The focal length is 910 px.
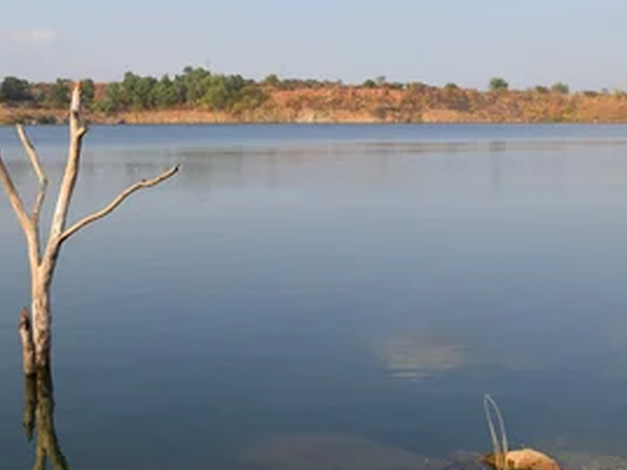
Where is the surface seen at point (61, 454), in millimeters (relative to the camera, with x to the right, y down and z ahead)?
(-3600, 3148, 12781)

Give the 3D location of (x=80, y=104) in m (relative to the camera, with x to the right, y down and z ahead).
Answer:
(-4.02, -2.26, 15.54)

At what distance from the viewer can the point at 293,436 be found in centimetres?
1366

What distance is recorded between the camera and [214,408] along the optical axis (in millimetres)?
14830

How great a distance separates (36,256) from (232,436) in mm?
4732

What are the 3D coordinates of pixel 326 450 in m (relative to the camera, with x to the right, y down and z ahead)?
(0.17, 3.09, 13.08)

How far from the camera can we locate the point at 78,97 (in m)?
15.4

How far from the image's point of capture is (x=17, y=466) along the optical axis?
12.4 metres

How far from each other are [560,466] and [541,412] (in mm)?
2644

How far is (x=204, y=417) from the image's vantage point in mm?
14399

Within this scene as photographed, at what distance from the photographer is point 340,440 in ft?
44.1

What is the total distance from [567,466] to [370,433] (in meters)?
2.88

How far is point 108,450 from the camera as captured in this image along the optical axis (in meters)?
13.0

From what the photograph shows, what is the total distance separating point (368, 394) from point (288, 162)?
62281mm

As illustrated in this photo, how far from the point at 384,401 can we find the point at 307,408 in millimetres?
1337

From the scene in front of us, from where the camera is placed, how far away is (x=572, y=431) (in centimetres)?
1391

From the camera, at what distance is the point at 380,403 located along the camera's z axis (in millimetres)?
15172
